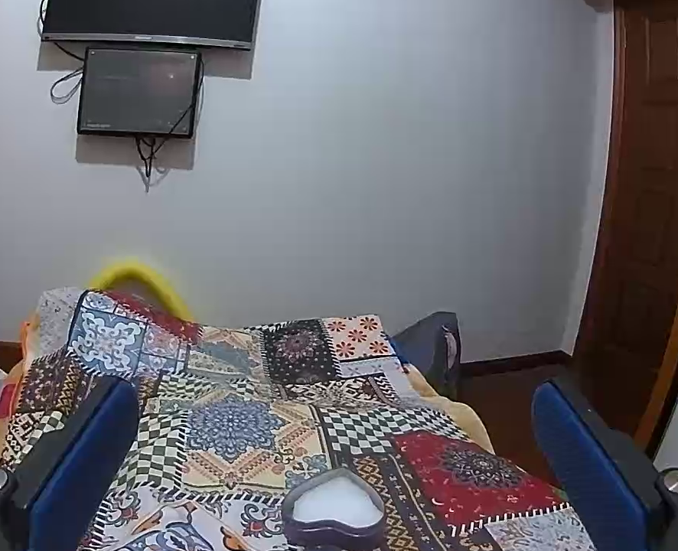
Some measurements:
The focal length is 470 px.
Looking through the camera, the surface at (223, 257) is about 163.0 cm away.
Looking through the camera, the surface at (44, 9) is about 118.8 cm away.
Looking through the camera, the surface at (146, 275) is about 152.2 cm away.
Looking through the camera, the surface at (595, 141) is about 203.8 cm away.
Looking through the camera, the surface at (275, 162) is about 160.0 cm away.
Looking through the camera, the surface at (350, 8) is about 152.9 cm away.
